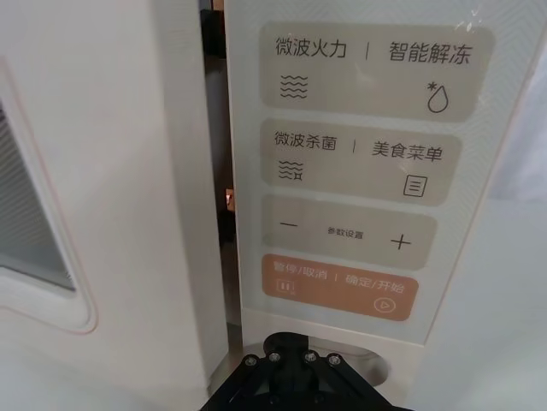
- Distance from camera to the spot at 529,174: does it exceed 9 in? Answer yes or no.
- Yes
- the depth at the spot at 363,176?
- 10.5 cm
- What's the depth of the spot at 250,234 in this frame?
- 12.9 cm
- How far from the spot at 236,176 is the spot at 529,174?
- 45.5 cm
